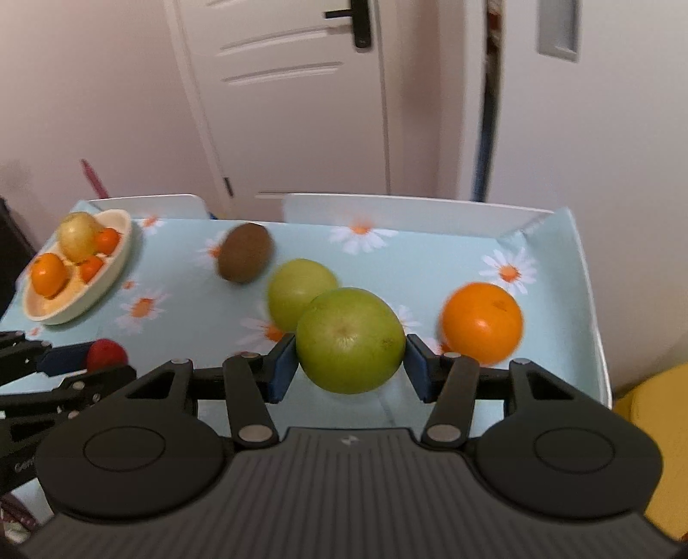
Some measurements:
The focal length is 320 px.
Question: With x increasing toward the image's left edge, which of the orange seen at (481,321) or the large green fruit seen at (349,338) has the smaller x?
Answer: The orange

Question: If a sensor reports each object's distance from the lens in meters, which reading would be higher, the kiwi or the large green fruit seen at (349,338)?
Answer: The kiwi

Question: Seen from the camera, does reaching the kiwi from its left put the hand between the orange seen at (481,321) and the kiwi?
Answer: No

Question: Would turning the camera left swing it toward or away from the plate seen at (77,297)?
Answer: Toward

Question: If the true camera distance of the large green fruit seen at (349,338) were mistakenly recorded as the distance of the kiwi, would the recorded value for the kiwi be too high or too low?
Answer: Too low

